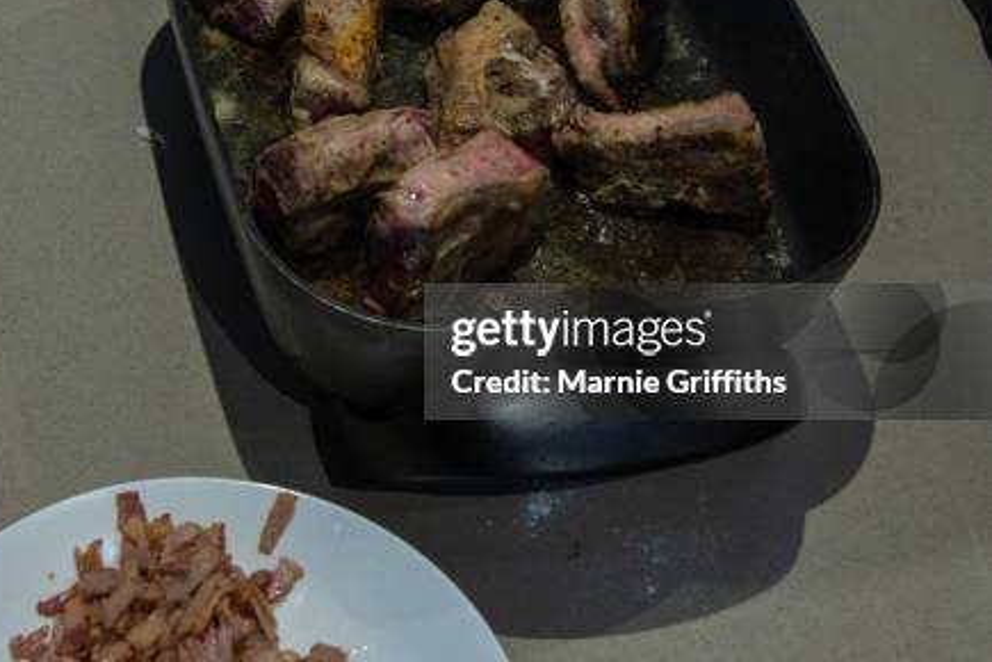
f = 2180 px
As the crow flies, the surface at (23, 320) to the browned meat piece at (671, 156) is 30.8 cm.
The distance from the surface at (236, 503) to the surface at (945, 272) is 38.0 cm.
The z-distance from the camera to the surface at (23, 320) is 101.5 cm.
The depth of the browned meat piece at (671, 156) is 99.4 cm.
The surface at (945, 272) appears at a camera distance of 105.9 cm.
Seen from the camera, the surface at (438, 231) lies at a depth of 93.5 cm.
The distance between the lens and the surface at (236, 503) is 91.8 cm.
